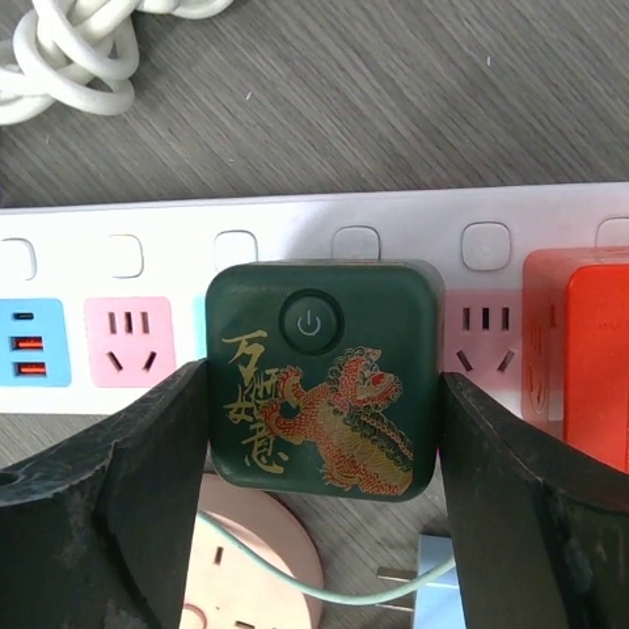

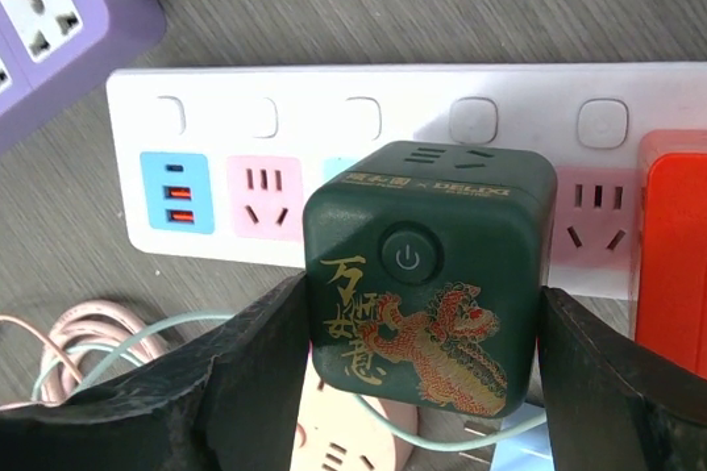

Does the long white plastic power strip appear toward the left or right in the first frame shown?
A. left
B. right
A
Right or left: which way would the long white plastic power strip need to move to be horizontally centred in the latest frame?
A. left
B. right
A
